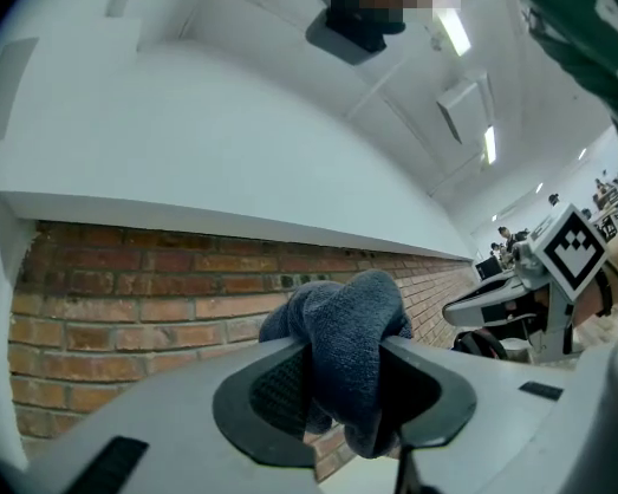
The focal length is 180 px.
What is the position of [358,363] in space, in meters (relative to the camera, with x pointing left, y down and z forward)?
(-0.025, 0.064, 0.084)

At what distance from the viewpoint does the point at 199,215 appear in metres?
0.355

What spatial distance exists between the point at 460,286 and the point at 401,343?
2.292m

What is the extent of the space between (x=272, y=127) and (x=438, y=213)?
261.4cm

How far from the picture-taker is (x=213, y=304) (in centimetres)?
39.6

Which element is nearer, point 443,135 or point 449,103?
point 449,103

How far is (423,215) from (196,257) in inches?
67.34

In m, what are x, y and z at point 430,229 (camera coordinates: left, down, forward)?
(-1.056, -0.158, 1.335)

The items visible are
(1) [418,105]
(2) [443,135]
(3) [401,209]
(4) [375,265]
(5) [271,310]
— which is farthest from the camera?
(2) [443,135]

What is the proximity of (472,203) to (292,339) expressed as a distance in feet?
15.331

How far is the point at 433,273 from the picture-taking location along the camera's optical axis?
1.240 m

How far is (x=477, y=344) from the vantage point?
1.673 ft

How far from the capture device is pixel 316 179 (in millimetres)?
632

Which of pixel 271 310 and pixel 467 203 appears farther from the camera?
pixel 467 203

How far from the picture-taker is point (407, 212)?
1.131m

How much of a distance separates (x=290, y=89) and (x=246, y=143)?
1122mm

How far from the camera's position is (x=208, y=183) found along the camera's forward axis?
36.9cm

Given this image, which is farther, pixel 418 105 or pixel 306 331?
pixel 418 105

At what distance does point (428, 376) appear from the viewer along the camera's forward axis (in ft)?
0.176

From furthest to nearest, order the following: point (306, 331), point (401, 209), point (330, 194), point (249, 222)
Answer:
point (401, 209), point (330, 194), point (249, 222), point (306, 331)

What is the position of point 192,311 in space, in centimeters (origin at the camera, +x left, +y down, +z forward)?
(26.6, 14.1, 36.2)

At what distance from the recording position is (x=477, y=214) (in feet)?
9.516

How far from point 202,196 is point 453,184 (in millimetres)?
4124
